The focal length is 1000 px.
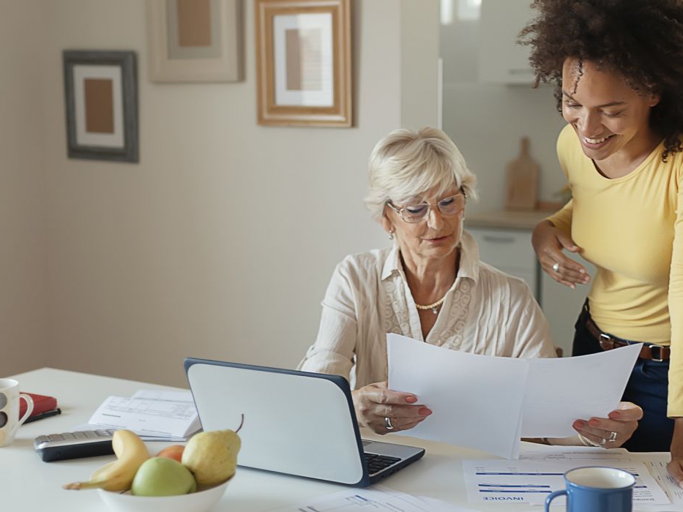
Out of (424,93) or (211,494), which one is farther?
(424,93)

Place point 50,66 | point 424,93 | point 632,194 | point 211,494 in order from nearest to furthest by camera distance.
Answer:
point 211,494 < point 632,194 < point 424,93 < point 50,66

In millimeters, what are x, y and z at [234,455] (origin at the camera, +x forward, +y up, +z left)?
(1394, -277, 148)

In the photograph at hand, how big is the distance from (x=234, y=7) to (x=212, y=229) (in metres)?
0.71

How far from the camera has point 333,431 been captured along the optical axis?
1.52m

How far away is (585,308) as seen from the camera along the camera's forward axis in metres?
2.13

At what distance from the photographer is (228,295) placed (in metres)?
3.28

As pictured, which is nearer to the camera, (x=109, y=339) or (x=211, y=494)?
(x=211, y=494)

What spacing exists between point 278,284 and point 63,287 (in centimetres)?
93

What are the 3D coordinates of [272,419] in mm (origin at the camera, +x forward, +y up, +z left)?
(1557, -254, 106)

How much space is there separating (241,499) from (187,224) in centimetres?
190

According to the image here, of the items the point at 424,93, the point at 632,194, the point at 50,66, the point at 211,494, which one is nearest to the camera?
the point at 211,494

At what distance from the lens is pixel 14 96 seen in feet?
11.3

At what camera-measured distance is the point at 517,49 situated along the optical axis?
417 centimetres

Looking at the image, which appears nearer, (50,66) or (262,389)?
(262,389)

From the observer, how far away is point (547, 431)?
166 cm

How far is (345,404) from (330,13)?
65.3 inches

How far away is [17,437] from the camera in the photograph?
5.99ft

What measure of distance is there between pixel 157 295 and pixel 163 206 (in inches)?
12.3

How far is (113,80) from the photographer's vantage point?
3.35 meters

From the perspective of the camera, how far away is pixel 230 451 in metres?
1.38

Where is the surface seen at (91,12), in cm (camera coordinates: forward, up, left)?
(337, 81, 83)

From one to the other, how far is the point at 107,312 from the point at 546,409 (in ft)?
7.43
